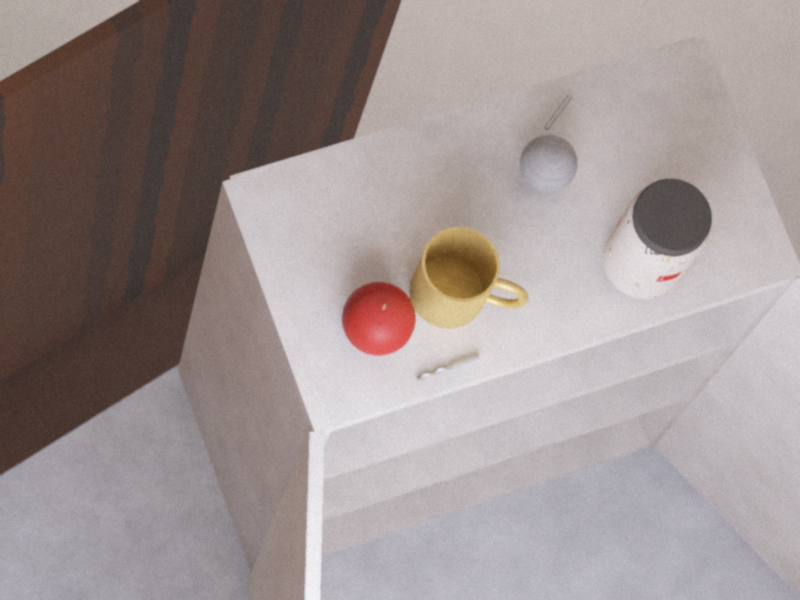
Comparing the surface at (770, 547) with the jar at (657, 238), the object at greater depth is the surface at (770, 547).
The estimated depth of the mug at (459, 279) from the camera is 2.9 m.
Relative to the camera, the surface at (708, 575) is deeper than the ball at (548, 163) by 0.6 m.
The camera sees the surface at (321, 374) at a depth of 2.8 m.
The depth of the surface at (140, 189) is 3.9 m.
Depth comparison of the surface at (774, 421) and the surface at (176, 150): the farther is the surface at (176, 150).
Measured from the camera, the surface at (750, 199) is 3.0 m away.
